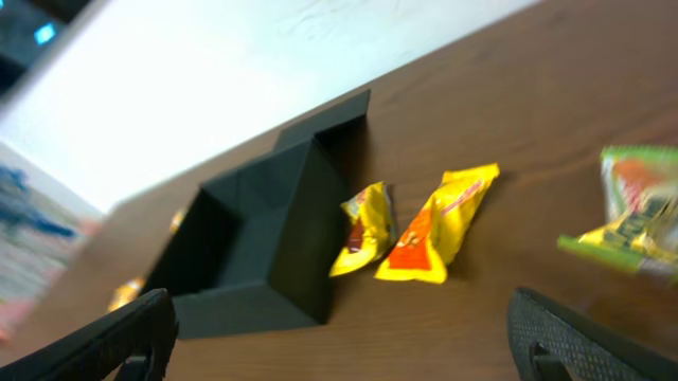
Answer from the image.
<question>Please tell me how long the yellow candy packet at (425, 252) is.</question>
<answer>11.7 cm</answer>
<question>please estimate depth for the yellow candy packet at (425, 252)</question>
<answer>25.0 cm</answer>
